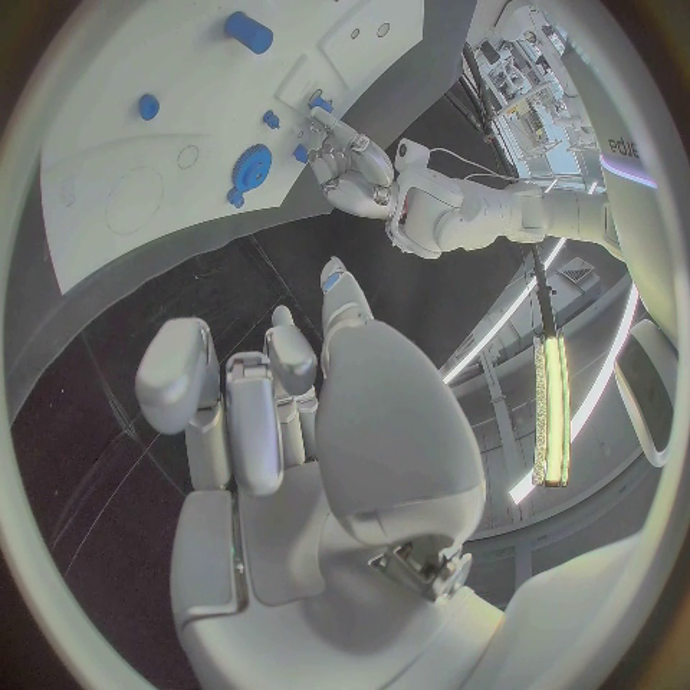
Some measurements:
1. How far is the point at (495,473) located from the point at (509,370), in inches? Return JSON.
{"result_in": 51.3}
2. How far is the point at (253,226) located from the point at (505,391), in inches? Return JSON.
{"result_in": 134.0}
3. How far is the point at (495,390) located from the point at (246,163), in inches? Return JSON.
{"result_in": 120.2}
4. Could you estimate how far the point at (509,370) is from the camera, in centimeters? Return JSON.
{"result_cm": 237.5}
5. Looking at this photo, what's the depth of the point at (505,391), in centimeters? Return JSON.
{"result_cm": 227.8}
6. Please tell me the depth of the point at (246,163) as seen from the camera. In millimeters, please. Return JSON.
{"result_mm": 187}
